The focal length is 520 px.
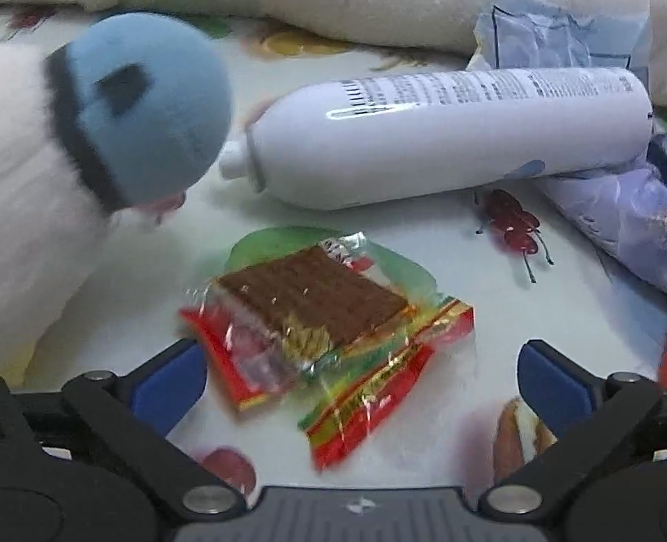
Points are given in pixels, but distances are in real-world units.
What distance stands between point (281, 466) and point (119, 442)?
0.096 m

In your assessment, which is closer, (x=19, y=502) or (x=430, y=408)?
(x=19, y=502)

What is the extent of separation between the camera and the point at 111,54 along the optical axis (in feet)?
0.398

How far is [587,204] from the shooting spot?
24.8cm

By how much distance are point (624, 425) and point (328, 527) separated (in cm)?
5.4

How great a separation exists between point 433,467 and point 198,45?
15.7cm

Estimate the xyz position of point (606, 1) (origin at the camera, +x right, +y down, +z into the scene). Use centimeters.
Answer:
(20.5, -20.0, 31.1)

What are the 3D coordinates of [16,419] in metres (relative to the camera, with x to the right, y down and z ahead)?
(-0.056, 0.027, 0.077)

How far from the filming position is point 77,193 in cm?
12.7

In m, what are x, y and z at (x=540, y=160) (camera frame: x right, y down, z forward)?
(0.101, -0.053, 0.236)

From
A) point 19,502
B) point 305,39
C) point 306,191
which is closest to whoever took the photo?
point 19,502

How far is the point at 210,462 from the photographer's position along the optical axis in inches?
6.29

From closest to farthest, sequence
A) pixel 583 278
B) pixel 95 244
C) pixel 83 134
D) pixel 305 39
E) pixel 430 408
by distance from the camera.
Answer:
pixel 83 134, pixel 95 244, pixel 430 408, pixel 583 278, pixel 305 39

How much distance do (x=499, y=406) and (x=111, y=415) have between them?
0.151m

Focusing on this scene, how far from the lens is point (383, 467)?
167 mm

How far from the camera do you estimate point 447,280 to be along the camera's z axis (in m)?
0.229

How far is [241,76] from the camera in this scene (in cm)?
31.6

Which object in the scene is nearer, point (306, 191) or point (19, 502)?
point (19, 502)

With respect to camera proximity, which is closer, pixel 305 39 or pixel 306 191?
pixel 306 191

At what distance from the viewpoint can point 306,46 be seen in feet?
1.168

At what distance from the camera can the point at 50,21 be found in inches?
13.11

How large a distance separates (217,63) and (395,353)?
0.120 metres

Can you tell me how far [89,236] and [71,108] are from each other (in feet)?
0.125
